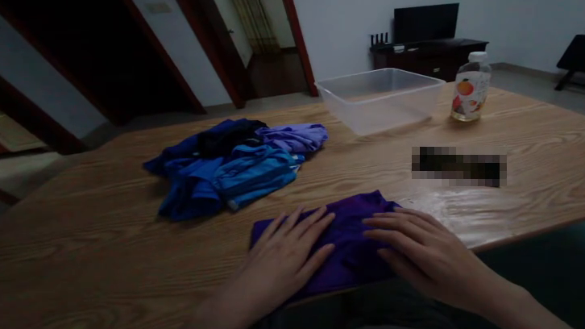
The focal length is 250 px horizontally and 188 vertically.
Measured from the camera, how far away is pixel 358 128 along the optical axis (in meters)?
0.671

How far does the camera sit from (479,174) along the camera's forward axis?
38.2 centimetres

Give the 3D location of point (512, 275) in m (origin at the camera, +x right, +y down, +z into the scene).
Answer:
(0.523, 0.358, 0.528)

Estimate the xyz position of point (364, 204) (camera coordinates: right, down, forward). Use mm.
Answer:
(124, 89, 416)

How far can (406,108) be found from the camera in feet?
2.372

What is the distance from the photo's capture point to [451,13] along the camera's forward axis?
6.381 feet

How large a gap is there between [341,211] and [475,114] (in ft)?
1.743

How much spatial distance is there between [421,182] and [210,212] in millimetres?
408

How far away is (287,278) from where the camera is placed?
32.0 cm

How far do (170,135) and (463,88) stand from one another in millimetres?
883

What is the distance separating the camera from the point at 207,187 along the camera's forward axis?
20.27 inches

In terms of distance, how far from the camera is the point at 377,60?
7.572ft

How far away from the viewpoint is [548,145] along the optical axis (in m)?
0.425

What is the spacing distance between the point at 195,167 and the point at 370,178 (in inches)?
13.32

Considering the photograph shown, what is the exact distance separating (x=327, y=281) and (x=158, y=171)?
54.2 cm

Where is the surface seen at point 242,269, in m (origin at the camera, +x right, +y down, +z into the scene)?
(-0.050, 0.160, 0.342)

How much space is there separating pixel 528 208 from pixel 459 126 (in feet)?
1.107

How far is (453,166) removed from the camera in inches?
18.76
